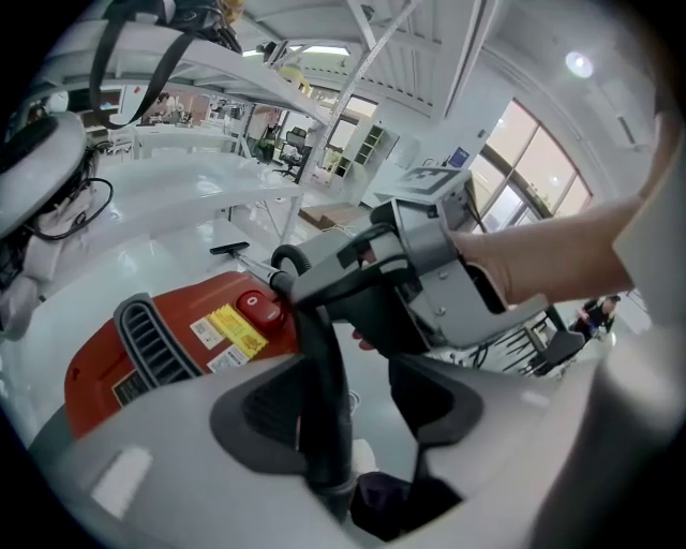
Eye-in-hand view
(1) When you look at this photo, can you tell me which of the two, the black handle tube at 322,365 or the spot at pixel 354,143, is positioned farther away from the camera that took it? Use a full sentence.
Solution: Of the two, the black handle tube at 322,365 and the spot at pixel 354,143, the farther is the spot at pixel 354,143.
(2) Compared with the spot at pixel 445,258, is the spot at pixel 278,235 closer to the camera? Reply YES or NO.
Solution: NO
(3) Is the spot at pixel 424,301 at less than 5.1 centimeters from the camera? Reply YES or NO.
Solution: NO
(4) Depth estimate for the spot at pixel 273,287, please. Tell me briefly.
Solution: The depth of the spot at pixel 273,287 is 20.7 centimeters.
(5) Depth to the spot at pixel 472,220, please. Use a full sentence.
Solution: The distance between the lens and the spot at pixel 472,220 is 14.0 centimeters.
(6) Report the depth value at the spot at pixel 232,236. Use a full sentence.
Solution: In camera coordinates, the spot at pixel 232,236 has a depth of 92.6 centimeters.
